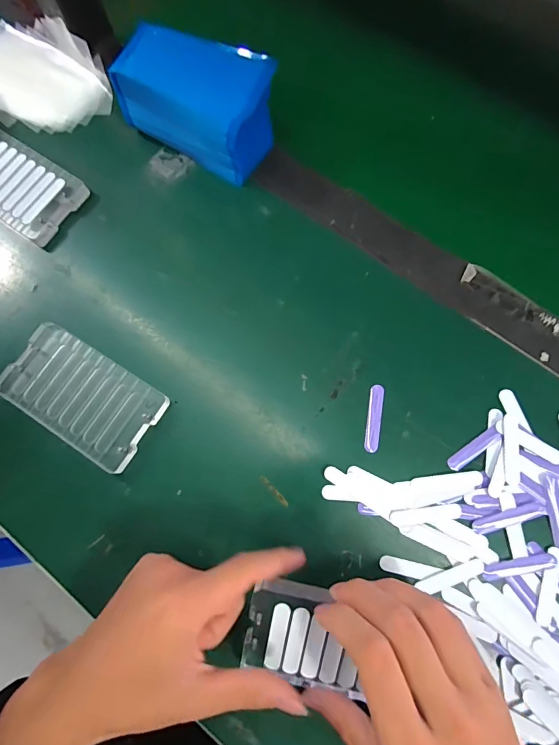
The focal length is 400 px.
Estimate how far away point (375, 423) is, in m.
0.306
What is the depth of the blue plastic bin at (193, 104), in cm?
34.5
